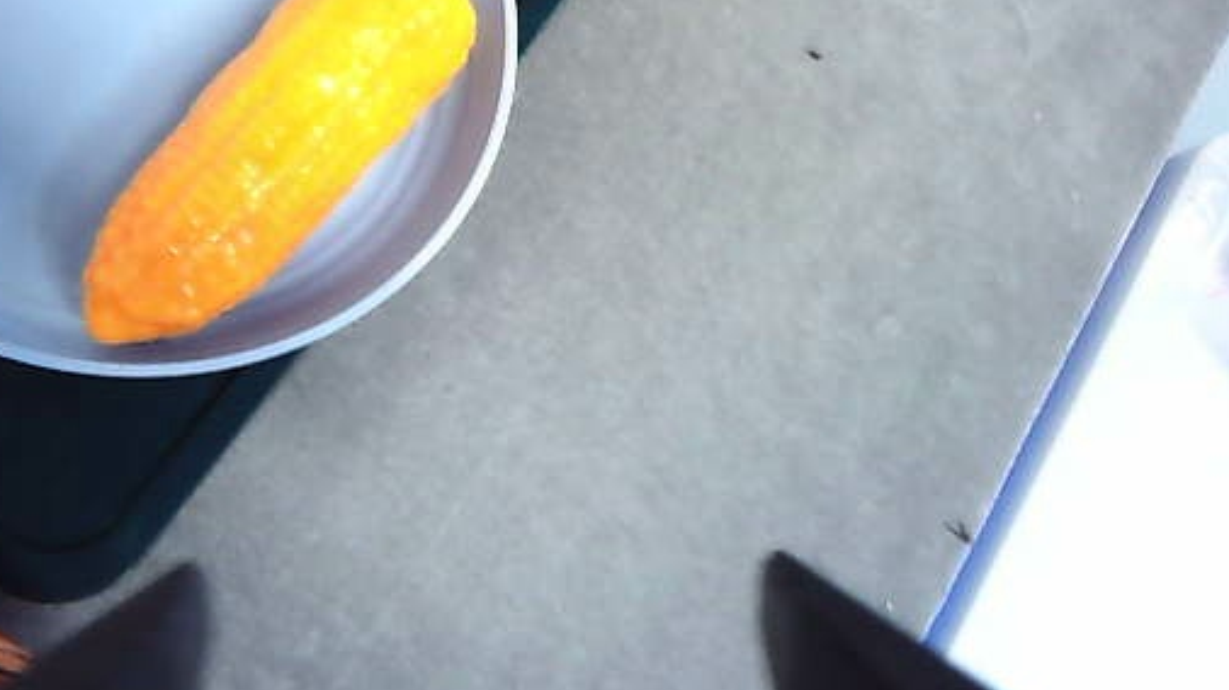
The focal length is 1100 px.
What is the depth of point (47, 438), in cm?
29.3
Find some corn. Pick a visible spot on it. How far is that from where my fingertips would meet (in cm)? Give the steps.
Where the fingertips would meet: pixel (495, 587), depth ≈ 12.3 cm
Corn: pixel (280, 134), depth ≈ 27.1 cm
Forward = object depth − fingertip depth = 27.1 − 12.3 = 14.8 cm
Right of the fingertips ≈ -5.2 cm
Down from the fingertips ≈ -7.6 cm
Total distance = √(forward² + right² + down²) = √(14.8² + (-5.2)² + (-7.6)²) = 17.4 cm
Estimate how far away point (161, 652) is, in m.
0.11
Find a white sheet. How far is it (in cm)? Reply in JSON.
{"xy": [1150, 543], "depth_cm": 36.6}
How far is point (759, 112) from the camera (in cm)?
36.4
